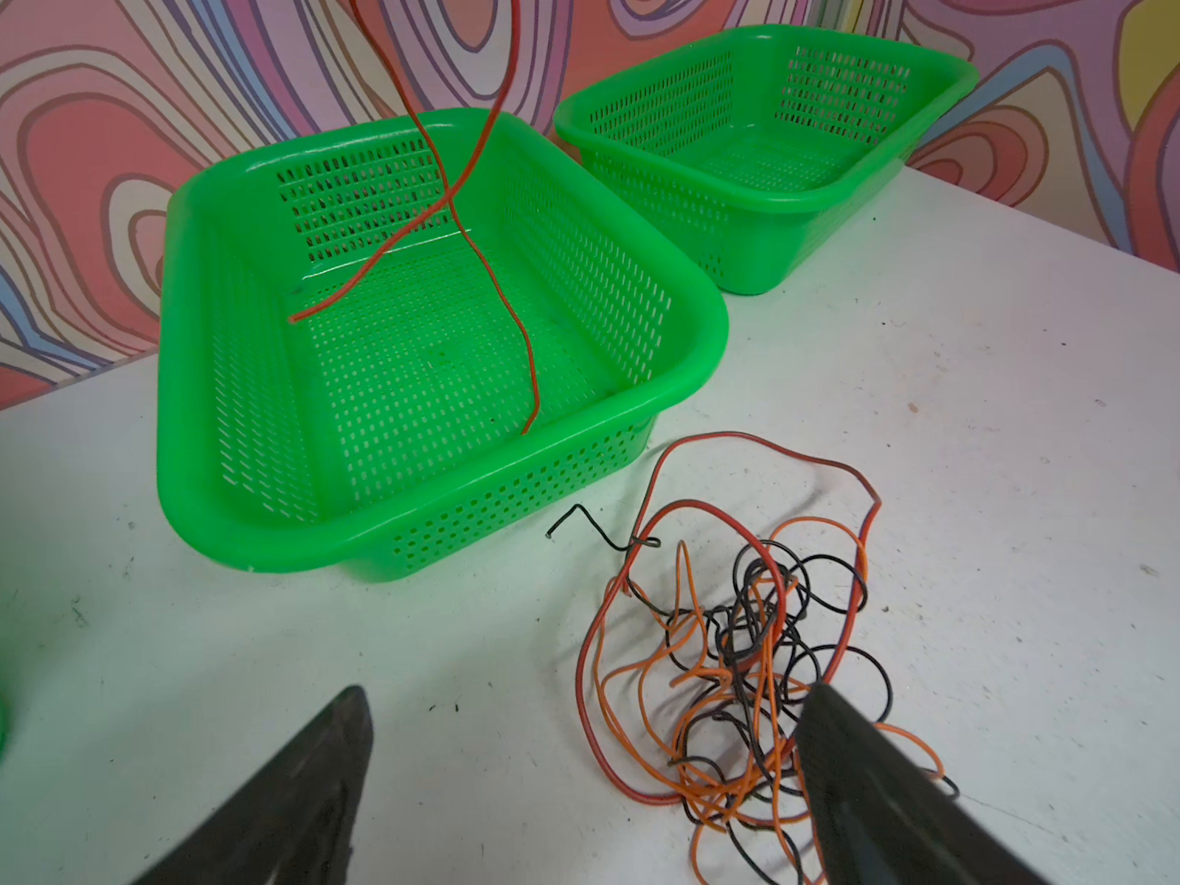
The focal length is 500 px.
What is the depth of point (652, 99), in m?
0.51
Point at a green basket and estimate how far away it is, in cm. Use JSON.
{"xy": [341, 444], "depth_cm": 32.8}
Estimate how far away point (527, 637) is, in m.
0.25
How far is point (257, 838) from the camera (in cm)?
6.3
